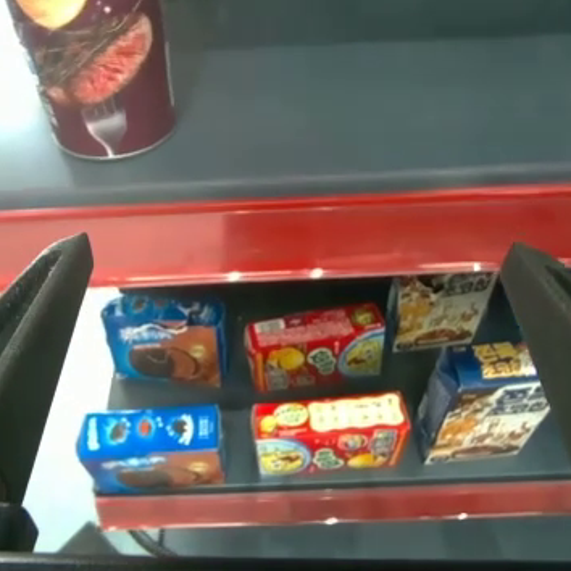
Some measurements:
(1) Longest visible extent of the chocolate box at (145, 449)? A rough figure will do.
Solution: 0.13 m
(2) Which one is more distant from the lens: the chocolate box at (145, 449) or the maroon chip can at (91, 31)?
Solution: The chocolate box
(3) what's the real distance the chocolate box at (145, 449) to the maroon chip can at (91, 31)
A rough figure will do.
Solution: 0.38 m
